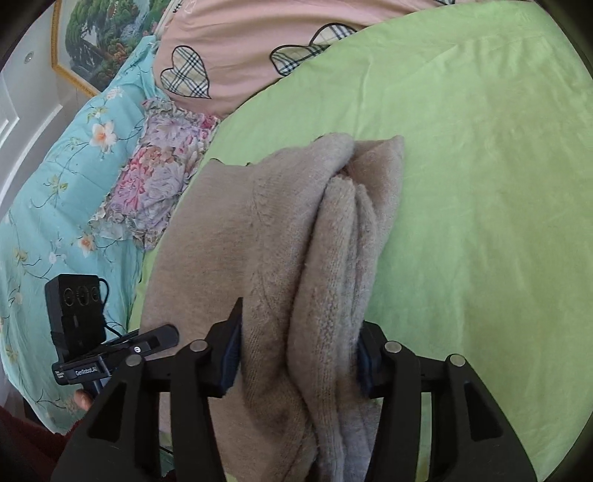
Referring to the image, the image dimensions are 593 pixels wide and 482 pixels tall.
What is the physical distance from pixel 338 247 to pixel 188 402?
0.271ft

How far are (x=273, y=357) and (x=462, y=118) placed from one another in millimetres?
225

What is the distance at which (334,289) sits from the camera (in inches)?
3.55

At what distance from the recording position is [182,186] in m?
0.58

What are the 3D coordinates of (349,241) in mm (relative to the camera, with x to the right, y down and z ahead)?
(25, -1, 101)

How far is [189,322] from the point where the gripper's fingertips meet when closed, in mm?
86

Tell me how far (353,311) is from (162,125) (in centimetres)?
71.2

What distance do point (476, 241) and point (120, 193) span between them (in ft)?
2.29

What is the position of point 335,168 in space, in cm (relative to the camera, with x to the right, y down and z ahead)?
(2.3, -4.3, 12.4)

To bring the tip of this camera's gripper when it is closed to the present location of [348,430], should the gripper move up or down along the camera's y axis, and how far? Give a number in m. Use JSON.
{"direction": "down", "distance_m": 0.046}

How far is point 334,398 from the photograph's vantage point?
0.253 ft

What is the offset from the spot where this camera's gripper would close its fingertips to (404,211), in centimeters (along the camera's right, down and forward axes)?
(7.0, -5.8, 0.5)

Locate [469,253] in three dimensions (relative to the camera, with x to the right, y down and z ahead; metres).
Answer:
(0.101, 0.005, 0.103)

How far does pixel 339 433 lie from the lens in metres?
0.07

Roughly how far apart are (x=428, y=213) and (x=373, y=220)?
0.05 m

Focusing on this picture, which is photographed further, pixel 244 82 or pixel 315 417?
pixel 244 82

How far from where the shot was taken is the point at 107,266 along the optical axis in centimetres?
43.9

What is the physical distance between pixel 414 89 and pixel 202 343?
0.28m

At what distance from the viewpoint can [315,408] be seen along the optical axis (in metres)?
0.08

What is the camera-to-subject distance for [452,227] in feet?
0.38

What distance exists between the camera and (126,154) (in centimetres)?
51.0

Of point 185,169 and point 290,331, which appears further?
point 185,169

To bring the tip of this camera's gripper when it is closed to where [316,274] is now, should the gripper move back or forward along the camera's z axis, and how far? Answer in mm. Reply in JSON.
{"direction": "back", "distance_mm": 34}

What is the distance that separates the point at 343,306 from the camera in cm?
9.0

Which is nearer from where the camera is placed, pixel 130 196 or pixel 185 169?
pixel 130 196

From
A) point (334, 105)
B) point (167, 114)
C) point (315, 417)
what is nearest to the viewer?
point (315, 417)

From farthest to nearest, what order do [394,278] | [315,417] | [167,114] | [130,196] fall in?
[167,114]
[130,196]
[394,278]
[315,417]
